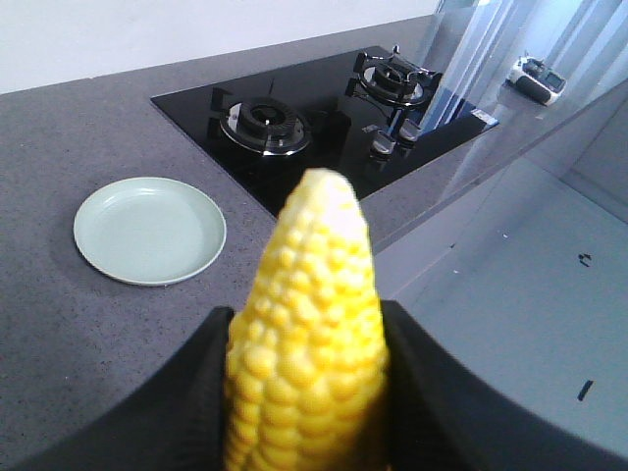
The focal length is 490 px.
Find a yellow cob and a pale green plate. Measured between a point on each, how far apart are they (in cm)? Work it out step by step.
Yellow cob: at (312, 246), depth ≈ 9.6 cm
Pale green plate: at (150, 231), depth ≈ 68.2 cm
Difference across the image ≈ 21.5 cm
Depth difference = 68.2 - 9.6 = 58.6 cm
Total distance = √(difference across the image² + depth difference²) = √(21.5² + 58.6²) = 62.4 cm
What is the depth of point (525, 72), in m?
1.369
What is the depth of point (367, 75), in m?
1.178
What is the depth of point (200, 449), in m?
0.081
